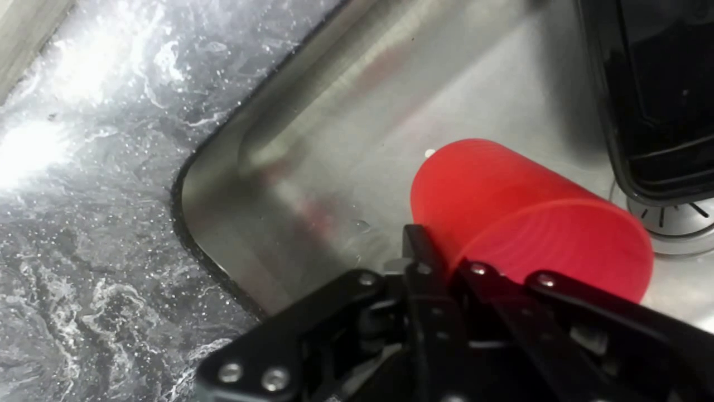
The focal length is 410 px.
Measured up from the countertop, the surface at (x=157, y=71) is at 0 inches.
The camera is 8 inches above the countertop.
